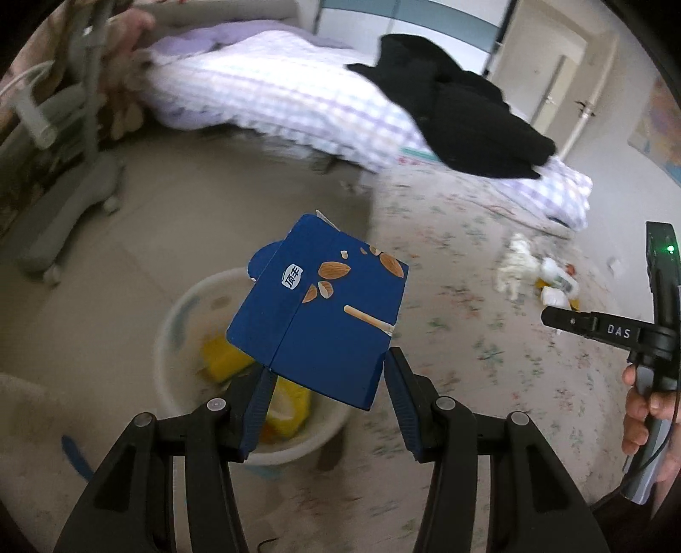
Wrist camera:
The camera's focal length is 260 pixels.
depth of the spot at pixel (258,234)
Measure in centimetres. Close to 66.5 cm.
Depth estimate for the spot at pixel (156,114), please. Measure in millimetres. About 759 mm from the camera.
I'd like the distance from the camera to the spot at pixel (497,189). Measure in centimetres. The camera is 37.4 cm from the spot at pixel (497,189).
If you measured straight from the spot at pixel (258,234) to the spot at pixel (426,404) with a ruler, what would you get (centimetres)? 65.6 cm
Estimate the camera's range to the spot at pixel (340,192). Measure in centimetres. The spot at pixel (340,192) sits about 83.3 cm away.
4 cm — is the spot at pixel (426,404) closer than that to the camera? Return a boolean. False
